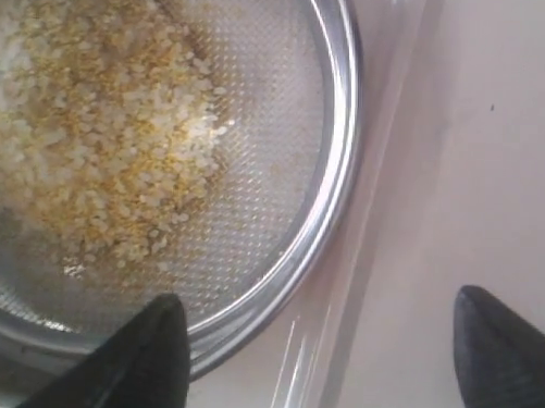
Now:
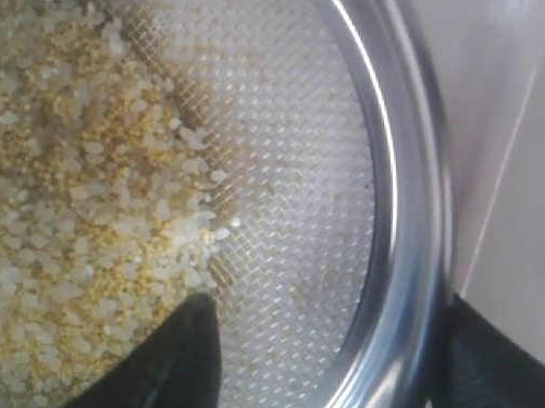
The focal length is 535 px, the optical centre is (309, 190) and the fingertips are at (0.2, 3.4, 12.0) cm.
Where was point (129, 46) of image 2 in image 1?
[159, 5]
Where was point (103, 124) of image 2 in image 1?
[143, 54]
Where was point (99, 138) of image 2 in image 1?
[141, 62]
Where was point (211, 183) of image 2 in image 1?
[214, 96]
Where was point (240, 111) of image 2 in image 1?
[234, 46]
